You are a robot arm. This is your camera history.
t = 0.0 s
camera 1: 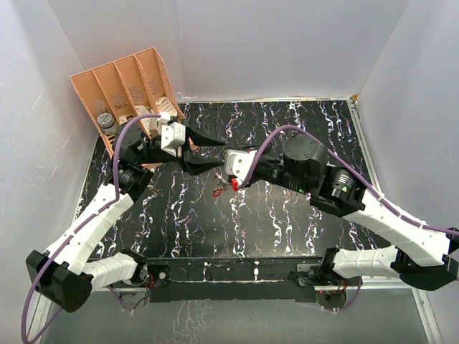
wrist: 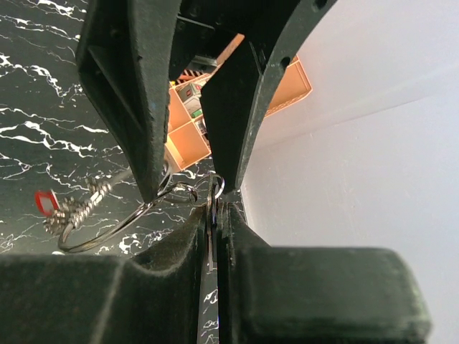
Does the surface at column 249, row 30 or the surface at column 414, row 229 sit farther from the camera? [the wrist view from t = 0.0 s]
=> the surface at column 414, row 229
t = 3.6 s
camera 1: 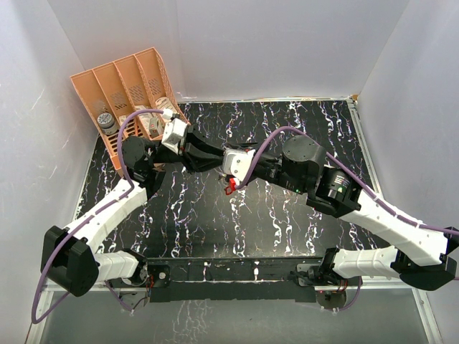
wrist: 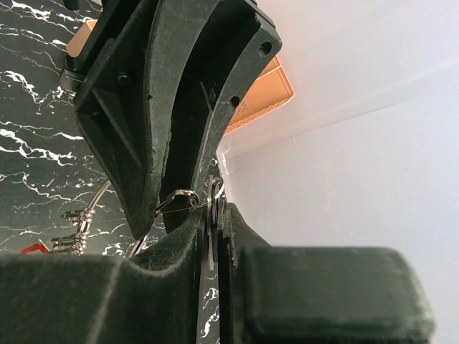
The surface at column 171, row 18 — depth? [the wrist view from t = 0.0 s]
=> 10.7 cm
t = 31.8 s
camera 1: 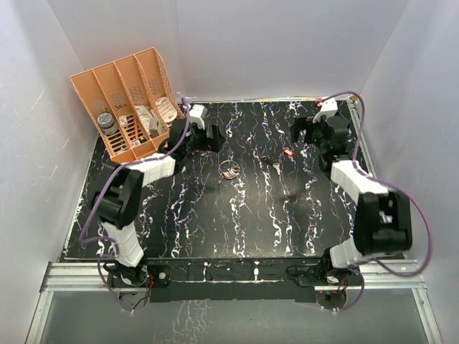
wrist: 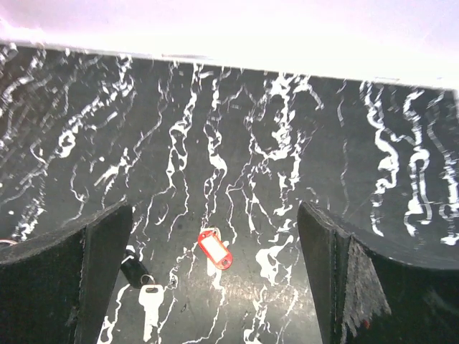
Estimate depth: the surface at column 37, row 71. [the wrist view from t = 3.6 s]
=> 50.0 cm
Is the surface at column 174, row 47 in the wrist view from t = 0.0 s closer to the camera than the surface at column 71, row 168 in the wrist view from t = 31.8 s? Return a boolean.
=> true
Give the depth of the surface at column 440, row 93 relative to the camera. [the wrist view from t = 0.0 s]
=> 57.5 cm
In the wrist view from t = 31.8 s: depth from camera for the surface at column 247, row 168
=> 36.5 cm
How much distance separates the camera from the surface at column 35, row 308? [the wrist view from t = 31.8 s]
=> 7.6 cm
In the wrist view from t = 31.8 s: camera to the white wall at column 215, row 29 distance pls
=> 43.6 cm
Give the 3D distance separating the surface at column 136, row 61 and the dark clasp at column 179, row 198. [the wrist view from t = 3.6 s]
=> 7.3 cm
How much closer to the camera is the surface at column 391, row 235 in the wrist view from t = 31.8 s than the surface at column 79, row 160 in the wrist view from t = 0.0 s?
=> 17.9 cm
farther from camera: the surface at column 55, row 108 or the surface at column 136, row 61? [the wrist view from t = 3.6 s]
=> the surface at column 55, row 108
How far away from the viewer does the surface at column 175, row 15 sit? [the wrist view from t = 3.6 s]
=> 11.2 cm
